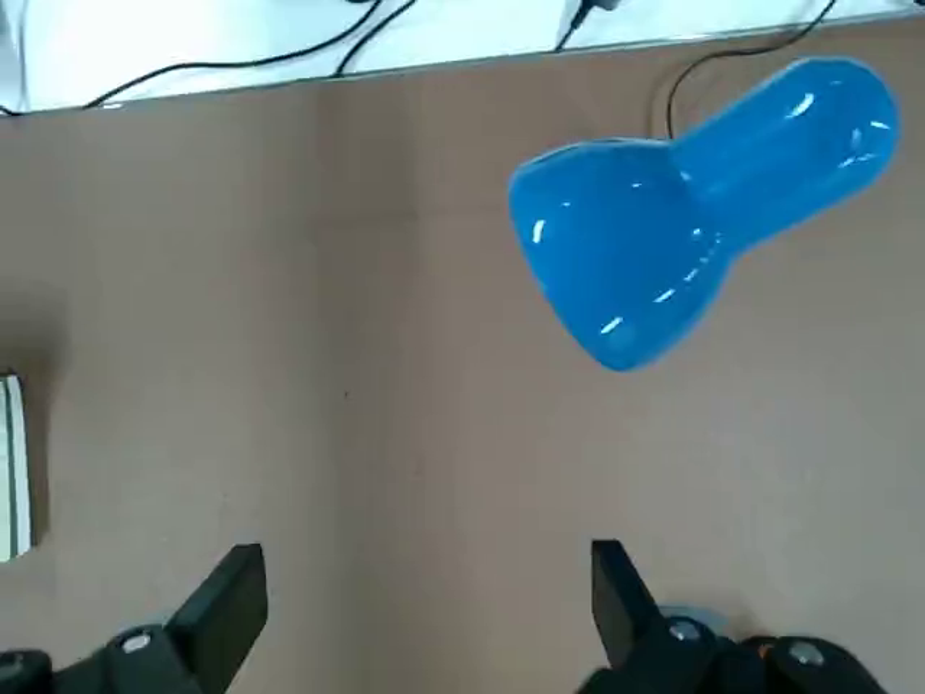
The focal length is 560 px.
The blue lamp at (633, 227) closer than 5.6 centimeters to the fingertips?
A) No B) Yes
A
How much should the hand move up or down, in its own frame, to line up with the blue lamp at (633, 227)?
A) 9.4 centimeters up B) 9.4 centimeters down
A
